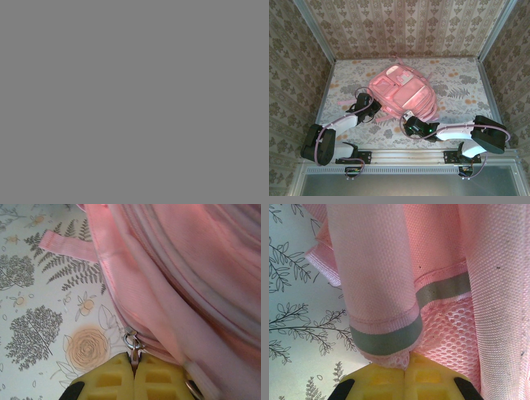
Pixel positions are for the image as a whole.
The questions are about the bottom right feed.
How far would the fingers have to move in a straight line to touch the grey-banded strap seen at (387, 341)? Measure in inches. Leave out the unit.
1.4
